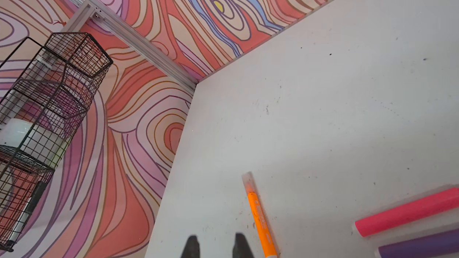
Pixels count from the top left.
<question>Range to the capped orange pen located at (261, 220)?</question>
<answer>0.355 meters</answer>
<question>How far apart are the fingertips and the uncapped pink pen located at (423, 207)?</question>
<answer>0.243 meters</answer>
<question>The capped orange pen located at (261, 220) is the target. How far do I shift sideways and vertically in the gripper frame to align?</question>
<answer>right 0.073 meters, down 0.207 meters</answer>
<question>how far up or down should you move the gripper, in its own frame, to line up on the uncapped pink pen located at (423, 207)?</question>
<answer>down 0.093 meters</answer>
